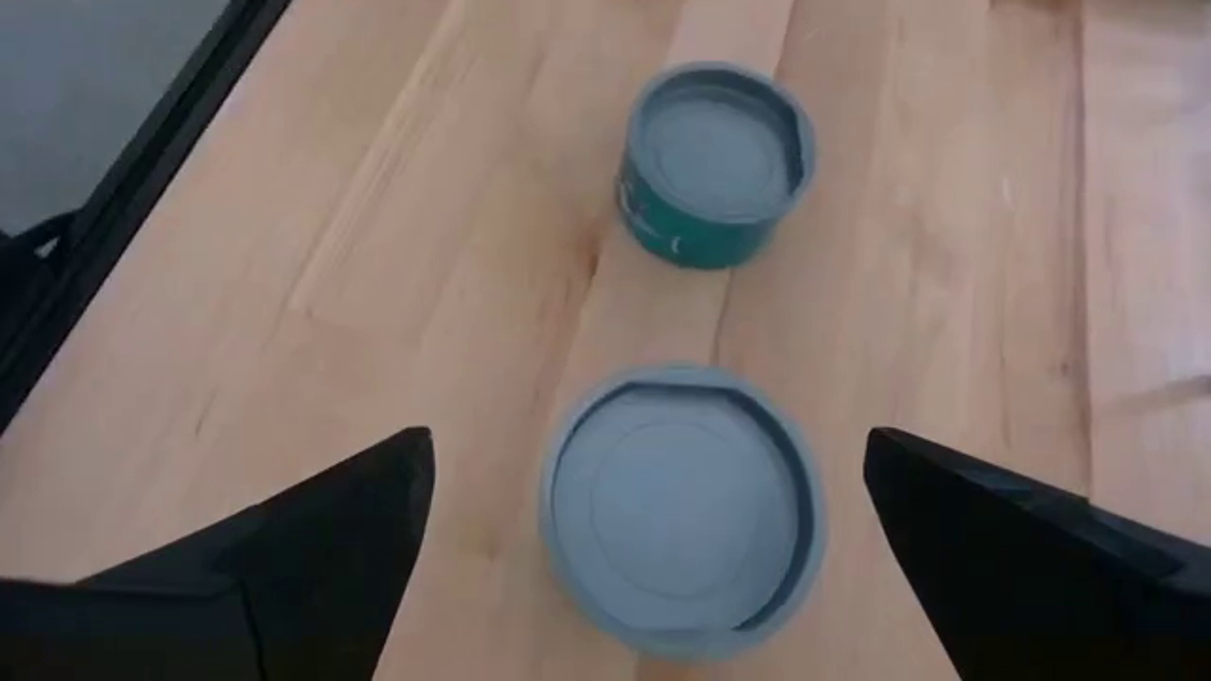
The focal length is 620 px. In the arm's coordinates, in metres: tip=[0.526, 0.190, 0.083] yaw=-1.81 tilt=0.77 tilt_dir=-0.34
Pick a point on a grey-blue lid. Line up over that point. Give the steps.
Grey-blue lid: pixel (684, 504)
Where the gripper would land: (631, 485)
Offset right in the image ≈ 0.012 m
Offset up in the image ≈ -0.004 m
Image right, in the arm's axes = (cos(yaw), sin(yaw)) = (cos(-1.81), sin(-1.81)) = (-0.237, -0.972)
Image up, in the arm's axes = (-sin(yaw), cos(yaw)) = (0.972, -0.237)
Move = offset right × image right + offset up × image up = 0.012 × (-0.237, -0.972) + (-0.004) × (0.972, -0.237) = (-0.007, -0.011) m
Target = tip + move = (0.526, 0.190) + (-0.007, -0.011) = (0.519, 0.179) m
Distance to move = √((-0.007)² + (-0.011)²) = 0.013 m
Lined up to begin with (within 0.02 m)? 0.013 < 0.02, so yes
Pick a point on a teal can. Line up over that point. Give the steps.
Teal can: pixel (716, 171)
Where the gripper would land: (631, 485)
Offset right in the image ≈ 0.033 m
Offset up in the image ≈ 0.108 m
Image right, in the arm's axes = (cos(yaw), sin(yaw)) = (cos(-1.81), sin(-1.81)) = (-0.237, -0.972)
Image up, in the arm's axes = (-sin(yaw), cos(yaw)) = (0.972, -0.237)
Move = offset right × image right + offset up × image up = 0.033 × (-0.237, -0.972) + 0.108 × (0.972, -0.237) = (0.097, -0.058) m
Target = tip + move = (0.526, 0.190) + (0.097, -0.058) = (0.623, 0.132) m
Distance to move = √(0.097² + (-0.058)²) = 0.113 m
Lined up to begin with (within 0.02 m)? 0.113 ≥ 0.02, so no
